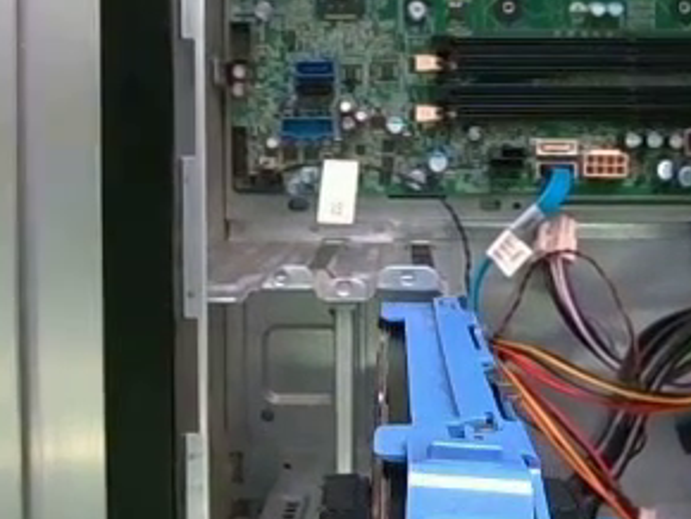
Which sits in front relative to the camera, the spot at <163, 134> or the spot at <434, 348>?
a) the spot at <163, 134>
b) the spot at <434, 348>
b)
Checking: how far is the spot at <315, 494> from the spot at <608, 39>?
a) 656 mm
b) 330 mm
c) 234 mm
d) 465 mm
c)
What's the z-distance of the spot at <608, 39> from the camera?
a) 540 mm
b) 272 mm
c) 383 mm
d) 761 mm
c)
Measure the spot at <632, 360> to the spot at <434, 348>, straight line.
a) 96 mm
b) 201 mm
b)
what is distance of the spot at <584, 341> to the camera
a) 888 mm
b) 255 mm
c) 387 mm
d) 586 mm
c)
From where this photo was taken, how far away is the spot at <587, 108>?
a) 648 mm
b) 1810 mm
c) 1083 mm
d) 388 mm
d)
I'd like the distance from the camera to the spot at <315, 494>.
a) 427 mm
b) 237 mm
a)
